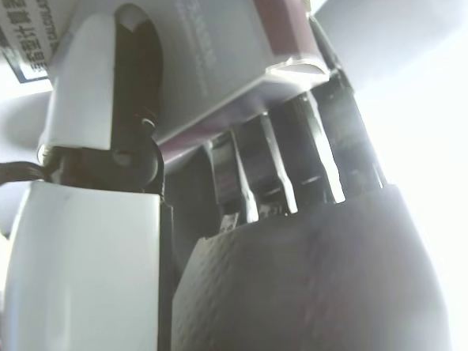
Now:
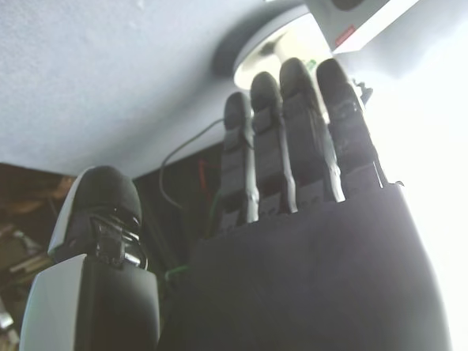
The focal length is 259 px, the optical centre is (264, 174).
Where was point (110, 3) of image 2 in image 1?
out of view
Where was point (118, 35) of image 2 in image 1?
out of view
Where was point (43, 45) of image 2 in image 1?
out of view
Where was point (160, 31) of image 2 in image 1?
out of view
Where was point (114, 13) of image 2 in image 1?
out of view
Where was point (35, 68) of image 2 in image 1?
out of view
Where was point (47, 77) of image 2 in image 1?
out of view
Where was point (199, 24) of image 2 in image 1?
out of view
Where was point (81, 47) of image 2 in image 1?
out of view
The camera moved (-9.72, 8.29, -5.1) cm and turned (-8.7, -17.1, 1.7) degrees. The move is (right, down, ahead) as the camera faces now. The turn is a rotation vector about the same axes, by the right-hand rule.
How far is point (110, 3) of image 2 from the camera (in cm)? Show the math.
In image 1: out of view, so can't triangulate
Depth ≈ 19.5 cm
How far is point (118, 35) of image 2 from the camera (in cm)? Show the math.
In image 1: out of view, so can't triangulate
Depth ≈ 23.1 cm
